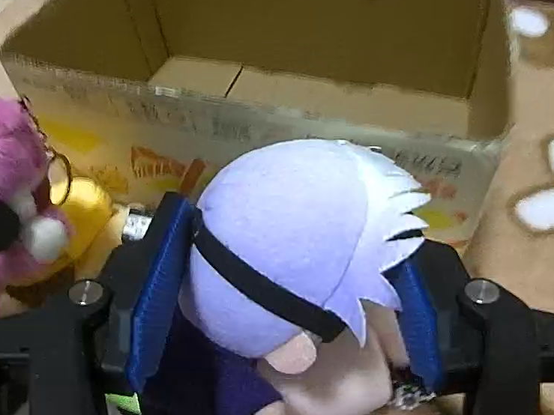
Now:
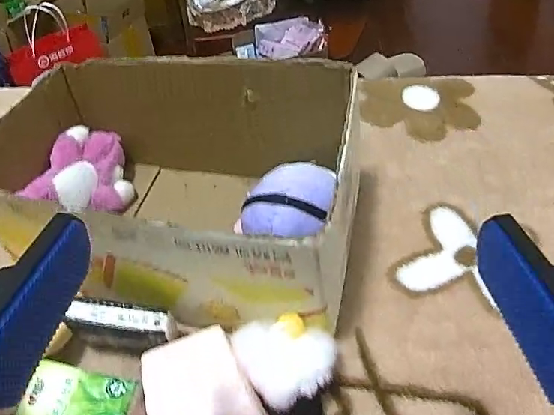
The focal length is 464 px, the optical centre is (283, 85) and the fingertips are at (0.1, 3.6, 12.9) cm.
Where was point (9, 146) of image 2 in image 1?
[67, 26]
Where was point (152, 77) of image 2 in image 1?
out of view
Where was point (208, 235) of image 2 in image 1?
[360, 132]
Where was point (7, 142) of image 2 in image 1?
[66, 21]
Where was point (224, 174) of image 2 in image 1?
[322, 79]
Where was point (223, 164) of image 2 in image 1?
[324, 66]
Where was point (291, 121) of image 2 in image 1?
[416, 19]
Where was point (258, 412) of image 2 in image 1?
[377, 365]
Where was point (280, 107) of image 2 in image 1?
[404, 1]
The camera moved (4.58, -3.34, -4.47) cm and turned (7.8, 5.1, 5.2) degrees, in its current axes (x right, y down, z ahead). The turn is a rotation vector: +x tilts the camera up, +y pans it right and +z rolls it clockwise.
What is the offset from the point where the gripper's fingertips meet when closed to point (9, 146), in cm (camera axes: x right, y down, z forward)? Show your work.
Same point in image 1: (67, 26)
Lens distortion: too large to triangulate
Estimated depth ≈ 29.6 cm
Right of the camera ≈ -20.2 cm
Down from the camera ≈ 4.5 cm
From the fingertips = (right, down, depth) − fingertips = (-20.2, 4.5, 29.6) − (0.1, 3.6, 12.9) = (-20.3, 0.9, 16.7) cm
Is that point where the fingertips would close? no
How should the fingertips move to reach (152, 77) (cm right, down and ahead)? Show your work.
Same point in image 1: out of view, so can't triangulate
Estimated depth ≈ 33.8 cm
Right of the camera ≈ -9.8 cm
Down from the camera ≈ -0.6 cm
From the fingertips = (right, down, depth) − fingertips = (-9.8, -0.6, 33.8) − (0.1, 3.6, 12.9) = (-9.9, -4.2, 20.9) cm
Is that point where the fingertips would close? no
